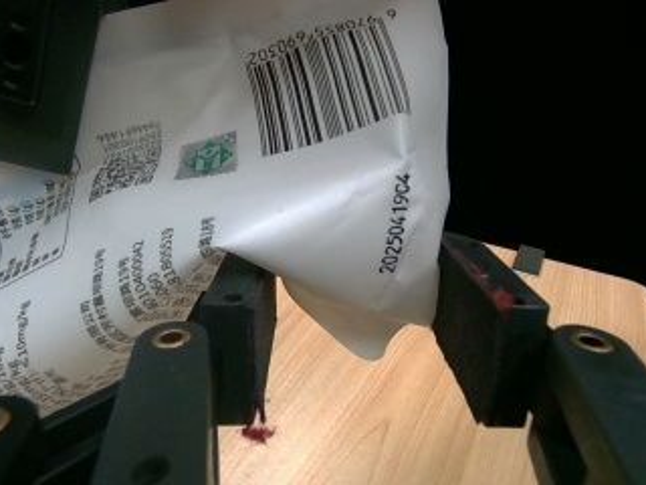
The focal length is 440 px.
Is the point at 348,35 further back in the scene than the point at 291,449? (Y/N)
Answer:
N
From the camera, how far is the point at 319,356? (in mm)
Answer:
268 millimeters
What depth would a depth sensor at the camera report for the point at 247,71? (in mm)
Answer:
91 millimeters
how far behind the point at 424,136, depth-wise, is the point at 542,257? (in mm)
Answer:
289 millimeters
I want to know how far the point at 283,55 is from the point at 542,257. (in mm)
Answer:
345 millimeters
Need depth of the point at 283,55 from the camera. (in mm)
Answer:
88 millimeters
